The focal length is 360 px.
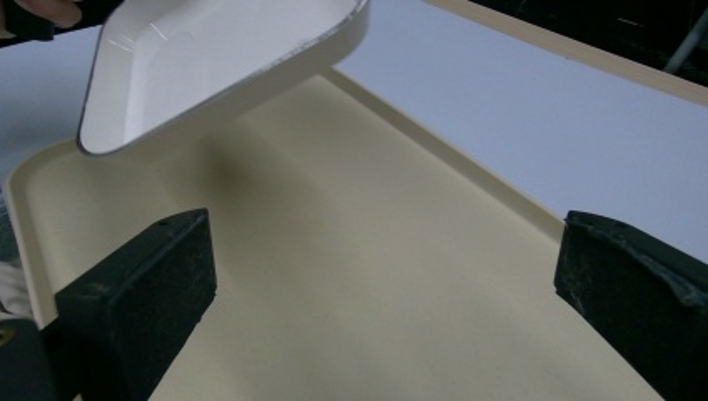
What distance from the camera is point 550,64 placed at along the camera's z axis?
0.374 meters

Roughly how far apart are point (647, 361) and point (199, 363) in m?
0.176

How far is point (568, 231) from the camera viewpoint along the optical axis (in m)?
0.089

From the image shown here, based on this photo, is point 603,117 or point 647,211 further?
point 603,117

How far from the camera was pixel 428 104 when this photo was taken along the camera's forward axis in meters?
0.326

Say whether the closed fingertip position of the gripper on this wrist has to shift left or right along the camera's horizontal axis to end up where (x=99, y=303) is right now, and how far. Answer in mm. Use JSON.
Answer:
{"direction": "left", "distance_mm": 48}

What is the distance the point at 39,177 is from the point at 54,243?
0.069m

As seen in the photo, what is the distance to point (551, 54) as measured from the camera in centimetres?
38.9

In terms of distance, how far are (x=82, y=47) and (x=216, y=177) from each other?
27.9 centimetres

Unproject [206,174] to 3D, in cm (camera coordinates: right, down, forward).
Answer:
(-10.6, -1.9, 26.3)

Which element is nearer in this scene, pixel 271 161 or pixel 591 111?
pixel 271 161

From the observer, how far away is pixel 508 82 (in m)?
0.350

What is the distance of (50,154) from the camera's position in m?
0.265

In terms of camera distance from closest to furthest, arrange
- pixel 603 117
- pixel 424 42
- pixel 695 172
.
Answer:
pixel 695 172 → pixel 603 117 → pixel 424 42

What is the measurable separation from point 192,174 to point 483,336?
218 millimetres

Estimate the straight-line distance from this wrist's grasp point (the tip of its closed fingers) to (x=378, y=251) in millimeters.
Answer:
109

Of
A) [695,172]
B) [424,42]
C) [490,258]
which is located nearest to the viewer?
[490,258]

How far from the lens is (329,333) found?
186 mm

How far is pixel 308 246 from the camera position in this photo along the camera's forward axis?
0.221 metres

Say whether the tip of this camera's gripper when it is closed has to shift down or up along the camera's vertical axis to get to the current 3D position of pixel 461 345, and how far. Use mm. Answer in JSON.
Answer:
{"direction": "down", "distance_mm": 64}

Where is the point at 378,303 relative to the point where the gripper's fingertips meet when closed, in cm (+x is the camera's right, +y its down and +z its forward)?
(0.5, 4.7, 8.4)

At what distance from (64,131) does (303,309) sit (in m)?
0.264

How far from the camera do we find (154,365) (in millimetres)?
68

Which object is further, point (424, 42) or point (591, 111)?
point (424, 42)

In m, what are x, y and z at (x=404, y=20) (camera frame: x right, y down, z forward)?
(0.065, -0.223, 0.446)

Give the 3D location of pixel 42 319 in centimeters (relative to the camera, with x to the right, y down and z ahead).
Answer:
(-15.8, 6.0, 18.3)

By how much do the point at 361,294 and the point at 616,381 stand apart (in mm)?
128
